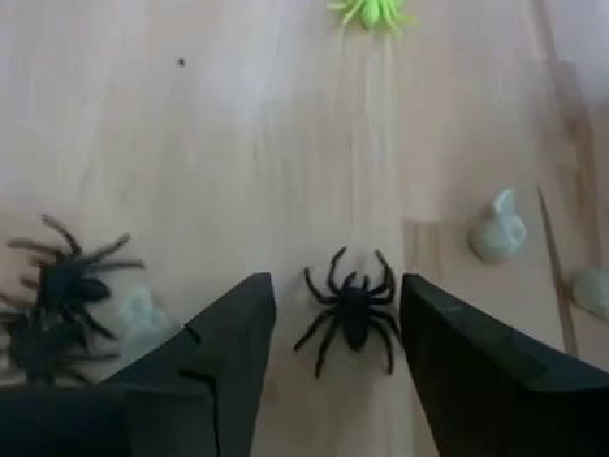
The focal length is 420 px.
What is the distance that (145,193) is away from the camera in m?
0.114

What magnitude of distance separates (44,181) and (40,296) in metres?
0.032

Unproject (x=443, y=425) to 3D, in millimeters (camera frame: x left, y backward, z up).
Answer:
(-27, -83, -39)

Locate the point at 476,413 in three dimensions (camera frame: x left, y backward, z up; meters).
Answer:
(-0.029, -0.071, -0.031)

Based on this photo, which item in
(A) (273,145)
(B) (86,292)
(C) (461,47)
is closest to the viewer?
(B) (86,292)

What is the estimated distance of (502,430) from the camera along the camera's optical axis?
0.208 ft

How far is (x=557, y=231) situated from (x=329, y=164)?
7.1 centimetres

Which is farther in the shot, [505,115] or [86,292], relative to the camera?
[505,115]

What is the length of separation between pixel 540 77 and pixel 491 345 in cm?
11.4

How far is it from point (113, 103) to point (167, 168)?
0.026 meters

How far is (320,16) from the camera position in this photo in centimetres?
14.0

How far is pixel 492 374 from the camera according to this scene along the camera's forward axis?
0.065 m

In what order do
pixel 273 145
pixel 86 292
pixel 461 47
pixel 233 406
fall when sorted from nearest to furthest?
pixel 233 406 < pixel 86 292 < pixel 273 145 < pixel 461 47

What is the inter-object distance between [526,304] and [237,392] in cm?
8.5

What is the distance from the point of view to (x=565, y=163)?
13.3cm

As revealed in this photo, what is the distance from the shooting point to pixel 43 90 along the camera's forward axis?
0.393 ft

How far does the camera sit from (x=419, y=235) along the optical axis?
12.0cm

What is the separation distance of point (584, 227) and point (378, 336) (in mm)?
73

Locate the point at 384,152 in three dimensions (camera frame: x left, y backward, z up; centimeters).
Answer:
(-2.4, -12.7, 2.3)

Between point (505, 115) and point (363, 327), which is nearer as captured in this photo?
point (363, 327)

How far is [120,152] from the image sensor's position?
0.117 m

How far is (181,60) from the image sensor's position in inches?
5.06
